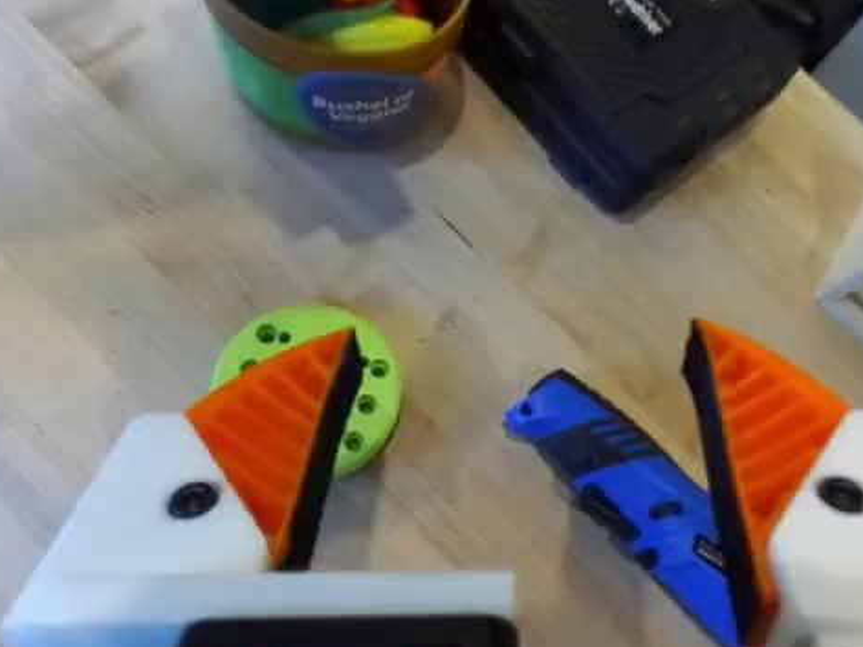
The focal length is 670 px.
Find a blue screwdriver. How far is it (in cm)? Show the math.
Pixel: (631, 497)
Edges: (616, 542), (683, 472)
Apparent size = √((683 - 616)² + (542 - 472)²) = 97 px
Actual size ≈ 4.9 cm
Distance from the camera = focal length × actual size / apparent size = 670 × 4.9 / 97 = 33.8 cm
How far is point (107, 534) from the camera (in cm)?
13.4
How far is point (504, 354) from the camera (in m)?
0.377
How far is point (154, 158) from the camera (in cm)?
36.6
